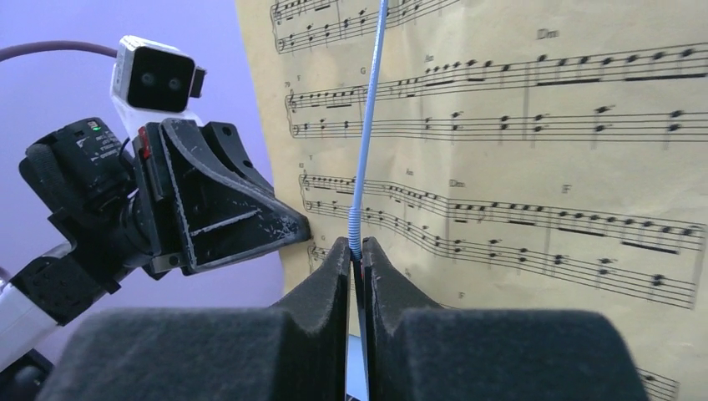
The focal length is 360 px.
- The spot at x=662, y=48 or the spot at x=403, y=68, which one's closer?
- The spot at x=662, y=48 is closer.
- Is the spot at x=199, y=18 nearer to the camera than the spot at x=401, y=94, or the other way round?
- The spot at x=401, y=94 is closest.
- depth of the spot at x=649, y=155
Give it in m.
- It's 0.105 metres away.
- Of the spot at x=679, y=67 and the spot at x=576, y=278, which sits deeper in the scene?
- It would be the spot at x=576, y=278.
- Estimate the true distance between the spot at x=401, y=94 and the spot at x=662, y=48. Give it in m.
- Somewhere around 0.083 metres.
